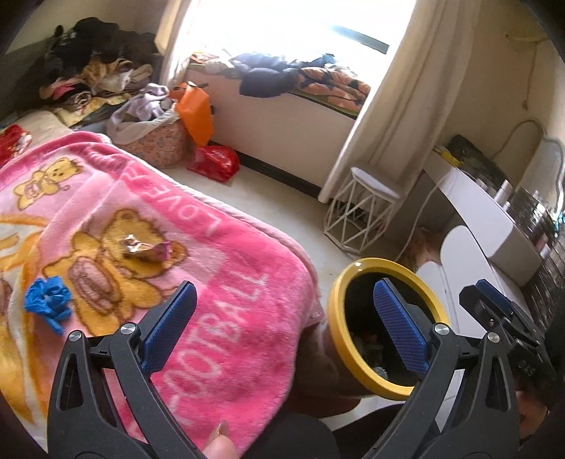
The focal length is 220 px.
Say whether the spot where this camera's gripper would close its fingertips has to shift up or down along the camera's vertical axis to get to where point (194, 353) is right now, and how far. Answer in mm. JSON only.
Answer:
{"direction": "down", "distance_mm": 105}

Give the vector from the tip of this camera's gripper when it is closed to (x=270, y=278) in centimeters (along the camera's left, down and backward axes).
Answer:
(1.8, 4.5, -18.6)

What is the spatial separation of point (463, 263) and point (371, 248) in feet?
2.673

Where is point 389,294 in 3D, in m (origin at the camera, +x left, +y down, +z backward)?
(-0.051, 0.034, -0.092)

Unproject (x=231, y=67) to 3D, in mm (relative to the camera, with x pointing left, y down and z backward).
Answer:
(376, -1158, -1260)

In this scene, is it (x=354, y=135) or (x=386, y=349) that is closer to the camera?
(x=386, y=349)

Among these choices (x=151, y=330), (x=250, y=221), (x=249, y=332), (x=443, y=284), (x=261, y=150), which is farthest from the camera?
(x=261, y=150)

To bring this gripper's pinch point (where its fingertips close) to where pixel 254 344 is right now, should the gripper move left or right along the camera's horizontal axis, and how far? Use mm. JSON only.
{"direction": "left", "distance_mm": 34}

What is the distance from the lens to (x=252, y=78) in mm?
1214

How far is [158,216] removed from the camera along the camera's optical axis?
31.8 cm

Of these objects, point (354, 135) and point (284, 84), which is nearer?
point (354, 135)

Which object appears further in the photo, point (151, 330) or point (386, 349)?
point (386, 349)

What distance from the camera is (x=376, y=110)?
98.1 centimetres

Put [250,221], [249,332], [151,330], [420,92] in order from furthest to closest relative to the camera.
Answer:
[420,92] → [250,221] → [249,332] → [151,330]

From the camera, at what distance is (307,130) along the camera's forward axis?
135.3cm

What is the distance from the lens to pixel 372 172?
113.1 cm

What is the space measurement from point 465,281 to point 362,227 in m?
0.947

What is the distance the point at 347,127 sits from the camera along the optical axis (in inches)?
49.31

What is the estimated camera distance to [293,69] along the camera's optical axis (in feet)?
3.696

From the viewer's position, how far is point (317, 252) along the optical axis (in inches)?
46.07

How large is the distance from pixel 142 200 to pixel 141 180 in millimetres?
64

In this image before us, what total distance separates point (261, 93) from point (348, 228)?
1.068 m

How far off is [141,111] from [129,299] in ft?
4.284

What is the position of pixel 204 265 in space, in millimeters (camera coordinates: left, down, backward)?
(113, 58, -296)

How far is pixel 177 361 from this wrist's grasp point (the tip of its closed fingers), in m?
0.162

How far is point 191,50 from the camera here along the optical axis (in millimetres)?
1220

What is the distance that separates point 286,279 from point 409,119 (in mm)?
1229
